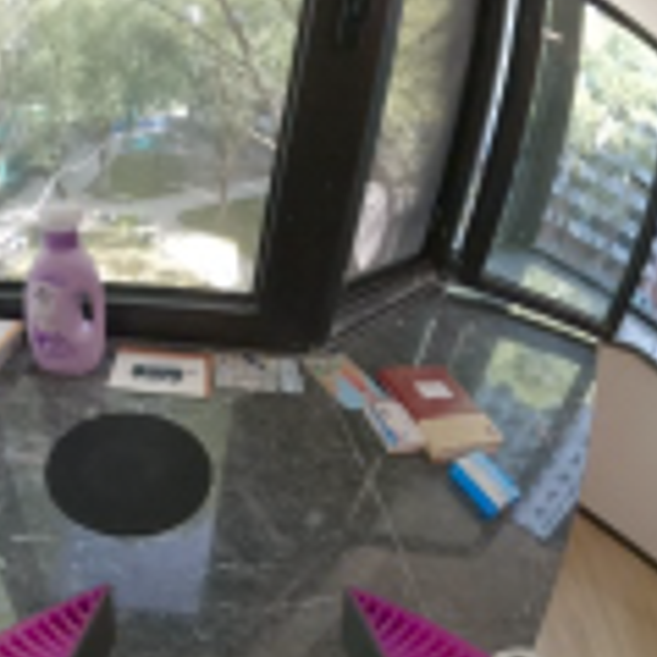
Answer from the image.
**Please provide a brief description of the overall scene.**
The photograph shows a dark, polished, marble-like surface beside dark-framed windows that overlook greenery and paths. A purple bottle, a black round disc and several small boxes and flat items rest on the surface. Two magenta gripper fingers are visible at the bottom edge.

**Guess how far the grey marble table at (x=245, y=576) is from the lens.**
0.467 m

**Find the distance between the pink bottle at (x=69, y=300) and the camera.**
0.632 m

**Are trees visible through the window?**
Yes, trees are visible outside through the window.

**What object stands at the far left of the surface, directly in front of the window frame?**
It is a purple plastic bottle with a handle and a whitish cap.

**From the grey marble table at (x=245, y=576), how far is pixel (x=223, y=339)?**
0.467 m

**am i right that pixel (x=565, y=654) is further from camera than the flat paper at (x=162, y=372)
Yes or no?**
yes

